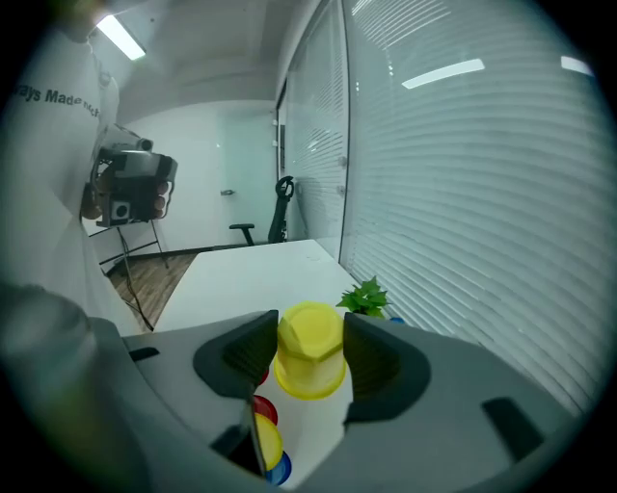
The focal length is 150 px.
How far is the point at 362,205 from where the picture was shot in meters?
0.437

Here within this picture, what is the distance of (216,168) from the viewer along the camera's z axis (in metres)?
1.880

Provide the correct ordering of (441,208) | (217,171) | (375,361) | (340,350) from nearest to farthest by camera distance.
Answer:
(375,361), (340,350), (441,208), (217,171)

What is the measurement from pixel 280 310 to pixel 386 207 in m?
0.382

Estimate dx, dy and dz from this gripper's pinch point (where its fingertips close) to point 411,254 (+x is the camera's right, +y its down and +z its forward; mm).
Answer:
(239, -28, 188)

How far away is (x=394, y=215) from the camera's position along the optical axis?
0.328 metres

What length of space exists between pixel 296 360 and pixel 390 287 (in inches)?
14.14

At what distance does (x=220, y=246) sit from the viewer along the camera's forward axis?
2.290m

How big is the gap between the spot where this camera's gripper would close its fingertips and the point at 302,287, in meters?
0.336

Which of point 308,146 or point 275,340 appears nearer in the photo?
point 275,340

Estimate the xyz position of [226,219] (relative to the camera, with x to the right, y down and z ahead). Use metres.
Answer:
(-1.357, -0.403, 2.173)

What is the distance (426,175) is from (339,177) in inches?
12.78

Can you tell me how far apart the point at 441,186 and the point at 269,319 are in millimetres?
334

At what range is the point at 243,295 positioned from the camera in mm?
393

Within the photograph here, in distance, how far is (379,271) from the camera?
398mm

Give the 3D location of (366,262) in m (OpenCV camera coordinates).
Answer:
(0.182, 0.059, 0.445)

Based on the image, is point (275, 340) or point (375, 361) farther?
point (275, 340)

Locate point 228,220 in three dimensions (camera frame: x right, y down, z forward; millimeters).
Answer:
(-1315, -373, 2197)

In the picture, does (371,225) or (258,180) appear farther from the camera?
(258,180)

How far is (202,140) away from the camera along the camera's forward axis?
1655mm

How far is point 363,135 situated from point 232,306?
62.0cm

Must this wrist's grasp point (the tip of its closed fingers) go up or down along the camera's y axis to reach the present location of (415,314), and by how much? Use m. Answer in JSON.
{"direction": "down", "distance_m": 0.116}

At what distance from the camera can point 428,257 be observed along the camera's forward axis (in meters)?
0.253

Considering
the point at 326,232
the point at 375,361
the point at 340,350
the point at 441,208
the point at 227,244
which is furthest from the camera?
the point at 227,244

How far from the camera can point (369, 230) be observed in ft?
1.376

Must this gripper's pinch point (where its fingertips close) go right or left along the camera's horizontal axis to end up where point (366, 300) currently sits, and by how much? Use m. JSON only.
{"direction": "right", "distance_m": 0.125}

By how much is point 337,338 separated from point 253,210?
2.443 m
